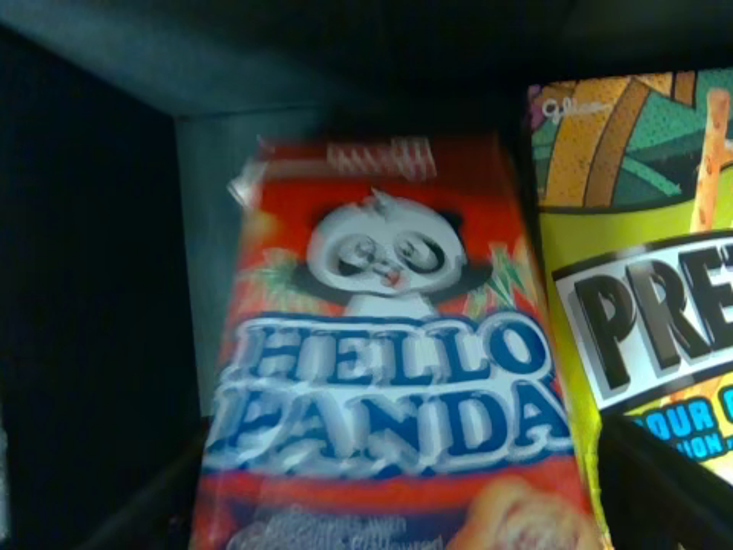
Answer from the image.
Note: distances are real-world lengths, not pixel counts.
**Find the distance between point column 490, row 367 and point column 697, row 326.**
They're about 0.069 metres apart.

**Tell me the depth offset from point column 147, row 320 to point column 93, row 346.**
Roughly -0.022 metres.

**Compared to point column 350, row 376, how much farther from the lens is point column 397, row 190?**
Point column 397, row 190 is 0.031 metres farther back.

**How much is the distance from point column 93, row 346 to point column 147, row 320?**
Close to 0.023 metres.

